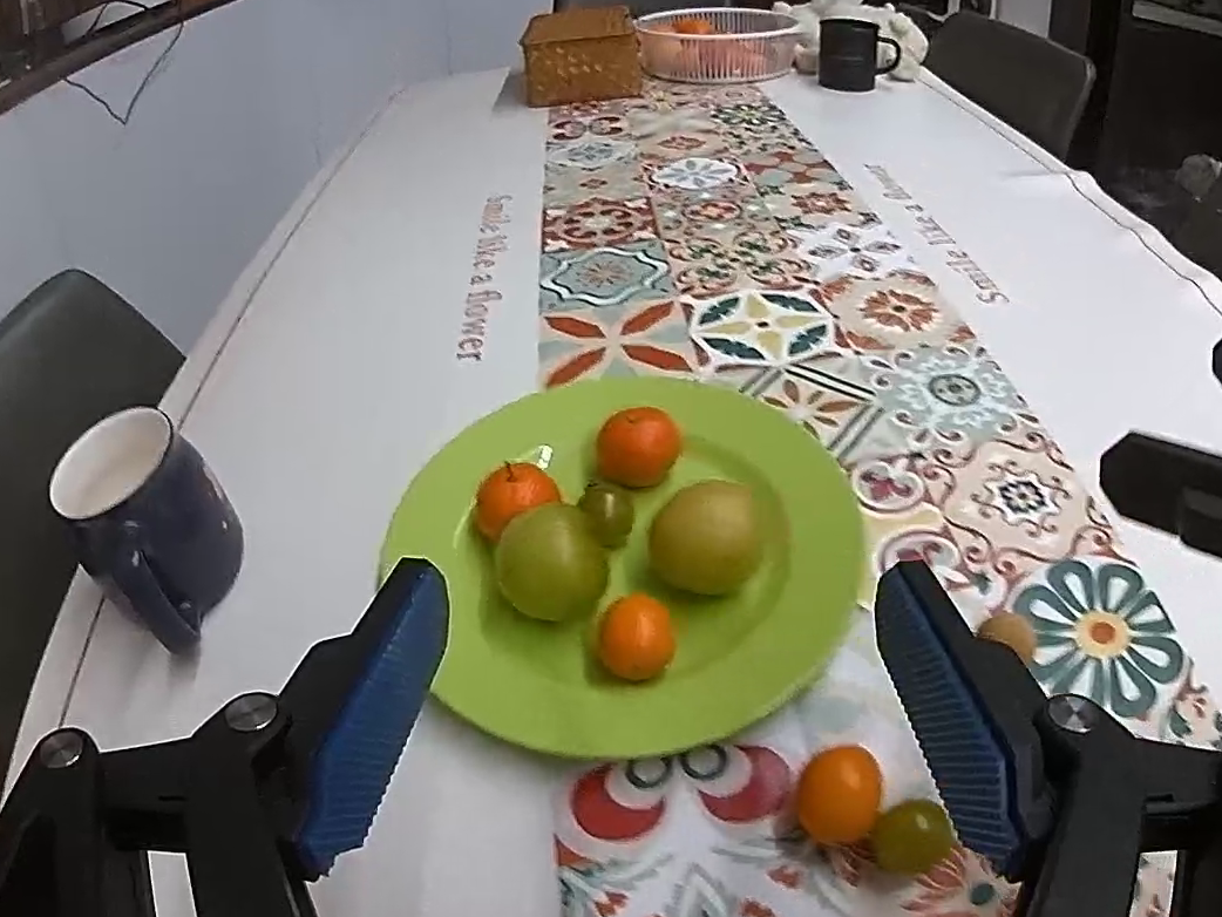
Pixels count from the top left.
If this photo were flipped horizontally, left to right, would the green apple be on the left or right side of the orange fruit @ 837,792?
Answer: right
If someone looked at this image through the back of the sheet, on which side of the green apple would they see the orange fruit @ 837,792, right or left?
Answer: left
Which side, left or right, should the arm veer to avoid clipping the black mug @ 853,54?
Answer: left
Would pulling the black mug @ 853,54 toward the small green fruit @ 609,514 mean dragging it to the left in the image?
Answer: yes
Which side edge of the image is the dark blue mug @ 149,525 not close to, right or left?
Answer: right
